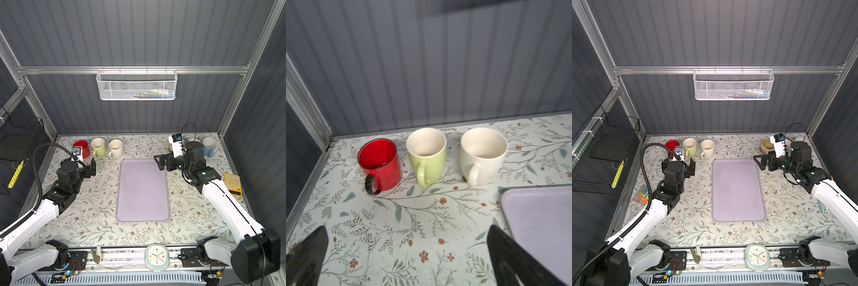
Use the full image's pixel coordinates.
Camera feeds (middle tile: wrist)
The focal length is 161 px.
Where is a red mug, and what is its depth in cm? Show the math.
Position in the image: (383, 168)
Opposite edges: (362, 170), (398, 160)
Apparent size = sqrt((398 - 362)**2 + (170 - 160)**2) = 37 px
Actual size ~ 7.6 cm
Distance from the camera = focal length * actual size / apparent size = 161 * 7.6 / 37 = 33.1 cm
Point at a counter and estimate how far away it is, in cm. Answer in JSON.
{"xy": [425, 222], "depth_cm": 31.9}
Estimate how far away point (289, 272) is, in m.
0.065
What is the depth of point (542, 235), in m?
0.271
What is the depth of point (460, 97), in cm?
49.3
